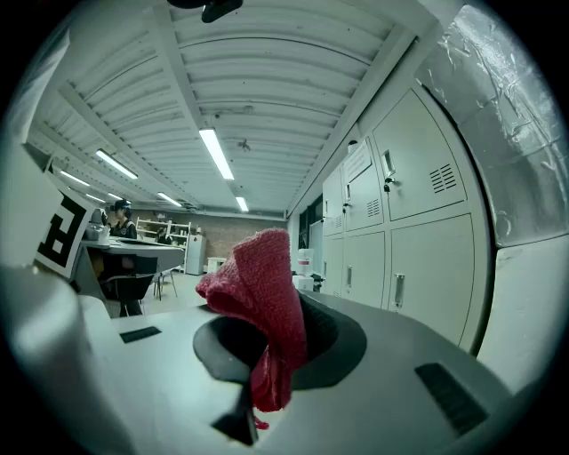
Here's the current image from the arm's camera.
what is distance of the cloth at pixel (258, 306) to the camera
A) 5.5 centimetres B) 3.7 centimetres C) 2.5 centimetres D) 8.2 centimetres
A)

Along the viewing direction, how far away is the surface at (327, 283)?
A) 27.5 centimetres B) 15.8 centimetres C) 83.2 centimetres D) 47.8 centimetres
C)

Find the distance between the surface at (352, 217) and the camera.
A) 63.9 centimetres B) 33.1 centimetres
A)

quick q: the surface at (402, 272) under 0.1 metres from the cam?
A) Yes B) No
B)

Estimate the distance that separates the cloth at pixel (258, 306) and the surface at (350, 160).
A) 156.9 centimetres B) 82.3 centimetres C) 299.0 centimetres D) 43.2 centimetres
B)

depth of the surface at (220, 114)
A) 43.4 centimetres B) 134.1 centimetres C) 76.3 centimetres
B)

